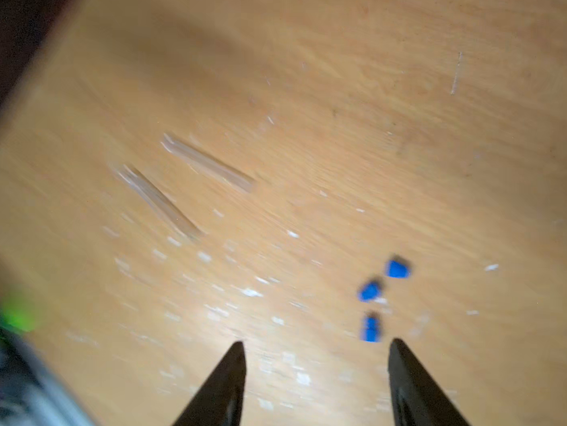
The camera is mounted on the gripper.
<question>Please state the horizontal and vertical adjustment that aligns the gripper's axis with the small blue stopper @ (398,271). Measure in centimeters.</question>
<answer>To center the small blue stopper @ (398,271) on the tool axis, the gripper moves 8.8cm right and 9.6cm down.</answer>
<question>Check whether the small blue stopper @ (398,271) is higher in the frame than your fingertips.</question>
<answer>Yes.</answer>
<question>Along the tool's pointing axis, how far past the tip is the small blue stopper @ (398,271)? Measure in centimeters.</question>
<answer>To be level with the small blue stopper @ (398,271), the gripper must still advance 15.6cm.</answer>
